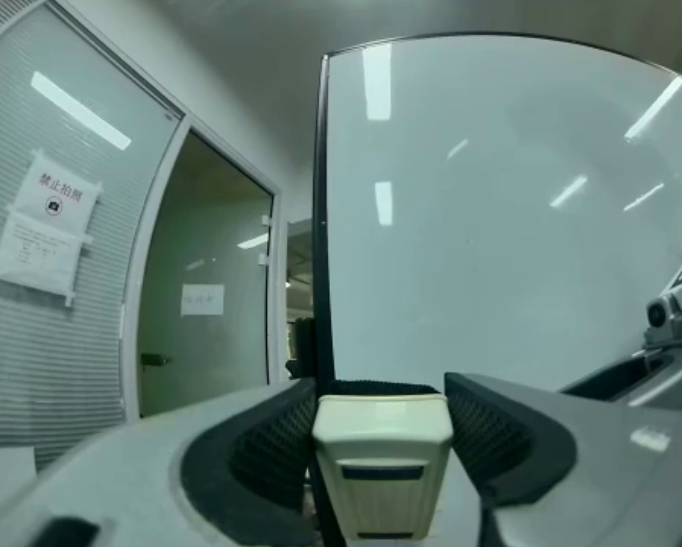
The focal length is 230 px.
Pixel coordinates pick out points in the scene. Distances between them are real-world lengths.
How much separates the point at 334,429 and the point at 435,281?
0.194 meters

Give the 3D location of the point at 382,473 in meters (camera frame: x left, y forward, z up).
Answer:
(-0.011, 0.061, -0.066)

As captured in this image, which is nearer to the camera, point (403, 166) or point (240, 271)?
point (403, 166)

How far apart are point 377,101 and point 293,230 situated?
1.794 meters

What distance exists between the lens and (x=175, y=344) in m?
1.151

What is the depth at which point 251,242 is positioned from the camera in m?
1.716

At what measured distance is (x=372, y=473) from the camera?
6.1 cm

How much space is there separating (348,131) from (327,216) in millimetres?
148

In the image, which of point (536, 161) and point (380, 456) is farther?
point (536, 161)

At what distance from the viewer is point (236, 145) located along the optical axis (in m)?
1.484

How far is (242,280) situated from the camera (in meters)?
1.621

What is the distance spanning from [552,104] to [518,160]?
0.513 ft

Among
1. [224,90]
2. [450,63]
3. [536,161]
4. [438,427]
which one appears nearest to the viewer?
[438,427]

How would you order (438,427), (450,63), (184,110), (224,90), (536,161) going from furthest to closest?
1. (224,90)
2. (184,110)
3. (450,63)
4. (536,161)
5. (438,427)

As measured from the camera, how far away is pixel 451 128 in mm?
260

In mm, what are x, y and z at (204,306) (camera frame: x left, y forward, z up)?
(868, 1367, -205)

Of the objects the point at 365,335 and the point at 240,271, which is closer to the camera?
the point at 365,335

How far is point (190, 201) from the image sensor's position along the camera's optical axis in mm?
1270

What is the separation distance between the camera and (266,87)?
65.23 inches

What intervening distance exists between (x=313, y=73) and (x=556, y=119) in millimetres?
2122

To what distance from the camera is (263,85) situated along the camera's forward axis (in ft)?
5.379

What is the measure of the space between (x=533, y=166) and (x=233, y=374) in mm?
1786

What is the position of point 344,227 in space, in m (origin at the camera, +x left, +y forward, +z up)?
(-0.003, 0.275, 0.056)
